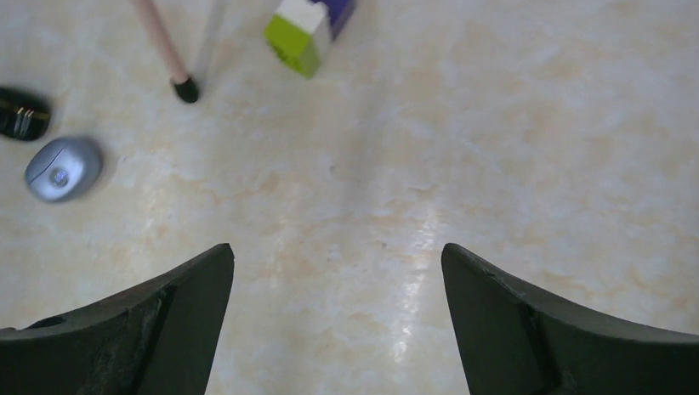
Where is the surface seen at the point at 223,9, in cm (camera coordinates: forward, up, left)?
(32.9, 17.0, 11.4)

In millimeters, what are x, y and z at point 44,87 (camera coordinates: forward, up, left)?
(336, 102, 284)

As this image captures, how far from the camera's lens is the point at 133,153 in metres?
0.337

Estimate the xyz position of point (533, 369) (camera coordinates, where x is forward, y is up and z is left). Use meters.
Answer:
(0.078, -0.037, -0.039)

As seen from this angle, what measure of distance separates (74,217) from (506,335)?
390mm

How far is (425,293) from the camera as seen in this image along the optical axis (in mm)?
338

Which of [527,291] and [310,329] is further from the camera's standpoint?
[310,329]

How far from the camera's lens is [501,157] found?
0.330m

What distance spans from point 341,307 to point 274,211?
0.108 m

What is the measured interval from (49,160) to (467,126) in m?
0.365

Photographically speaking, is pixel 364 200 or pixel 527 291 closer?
pixel 527 291

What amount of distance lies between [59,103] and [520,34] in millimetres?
425

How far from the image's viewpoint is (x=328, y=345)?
342 mm

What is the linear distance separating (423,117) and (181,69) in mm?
208

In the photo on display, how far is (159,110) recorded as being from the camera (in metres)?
0.335

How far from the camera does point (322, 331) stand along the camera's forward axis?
13.45 inches

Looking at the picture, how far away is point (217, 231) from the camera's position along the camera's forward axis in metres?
0.339

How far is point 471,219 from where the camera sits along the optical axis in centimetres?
33.3

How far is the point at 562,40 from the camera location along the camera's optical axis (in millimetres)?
324
